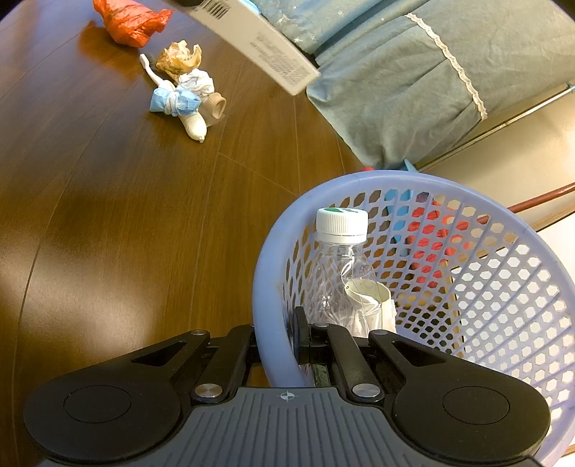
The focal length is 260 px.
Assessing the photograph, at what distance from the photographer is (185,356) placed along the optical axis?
0.219 ft

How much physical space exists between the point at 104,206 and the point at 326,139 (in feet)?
1.629

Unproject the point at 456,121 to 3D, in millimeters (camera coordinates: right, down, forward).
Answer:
(429, -314, 537)

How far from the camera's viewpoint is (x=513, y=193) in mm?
591

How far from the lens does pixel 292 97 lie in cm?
55.6

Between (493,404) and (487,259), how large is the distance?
172 mm

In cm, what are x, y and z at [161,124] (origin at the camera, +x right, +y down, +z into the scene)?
(-15.3, -14.6, 28.0)

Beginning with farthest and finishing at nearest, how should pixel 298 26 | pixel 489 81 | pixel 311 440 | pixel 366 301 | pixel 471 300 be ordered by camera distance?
pixel 298 26 → pixel 489 81 → pixel 471 300 → pixel 366 301 → pixel 311 440

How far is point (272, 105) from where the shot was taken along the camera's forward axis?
0.475 m

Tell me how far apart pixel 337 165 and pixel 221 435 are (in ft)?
1.898

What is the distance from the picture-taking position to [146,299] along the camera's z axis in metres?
0.207

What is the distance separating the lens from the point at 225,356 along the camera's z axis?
0.229ft

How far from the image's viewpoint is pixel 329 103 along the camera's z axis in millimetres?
631

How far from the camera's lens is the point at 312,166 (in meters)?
0.483

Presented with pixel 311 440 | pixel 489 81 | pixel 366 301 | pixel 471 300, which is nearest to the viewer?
pixel 311 440

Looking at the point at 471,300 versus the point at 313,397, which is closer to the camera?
the point at 313,397

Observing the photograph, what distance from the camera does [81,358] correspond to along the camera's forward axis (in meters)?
0.147

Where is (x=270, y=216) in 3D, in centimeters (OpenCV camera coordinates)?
(-2.3, -3.7, 35.2)

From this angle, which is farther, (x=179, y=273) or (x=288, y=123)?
(x=288, y=123)

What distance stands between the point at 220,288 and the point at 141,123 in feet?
0.699

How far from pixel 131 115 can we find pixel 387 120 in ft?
1.897

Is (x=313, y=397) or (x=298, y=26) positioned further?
(x=298, y=26)

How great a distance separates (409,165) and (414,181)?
0.595 metres
